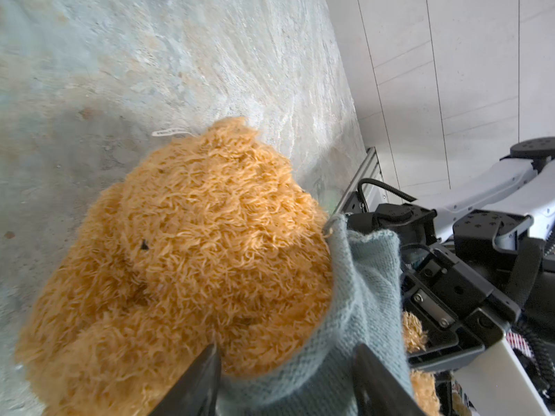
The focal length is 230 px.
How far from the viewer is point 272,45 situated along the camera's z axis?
0.35 meters

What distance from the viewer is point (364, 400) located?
0.07 metres

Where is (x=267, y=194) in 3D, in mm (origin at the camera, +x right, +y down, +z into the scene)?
(-5, -6, 116)

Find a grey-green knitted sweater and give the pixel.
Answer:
[360, 288]

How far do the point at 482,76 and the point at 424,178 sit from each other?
24.3 cm

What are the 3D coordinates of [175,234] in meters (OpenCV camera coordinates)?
(-0.047, 0.011, 0.108)

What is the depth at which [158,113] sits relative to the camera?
0.703ft

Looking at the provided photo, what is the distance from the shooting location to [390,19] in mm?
523

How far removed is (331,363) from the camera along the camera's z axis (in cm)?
8.0

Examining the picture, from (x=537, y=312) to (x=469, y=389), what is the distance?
0.08 meters

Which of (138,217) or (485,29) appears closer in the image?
(138,217)

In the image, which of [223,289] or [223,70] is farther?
[223,70]

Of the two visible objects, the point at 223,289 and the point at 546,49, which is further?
the point at 546,49

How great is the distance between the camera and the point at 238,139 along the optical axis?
0.13 meters

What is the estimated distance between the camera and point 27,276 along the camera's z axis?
143 mm

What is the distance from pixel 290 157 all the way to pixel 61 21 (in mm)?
255

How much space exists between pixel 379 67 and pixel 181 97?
1.743ft

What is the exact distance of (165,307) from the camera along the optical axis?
0.10 metres
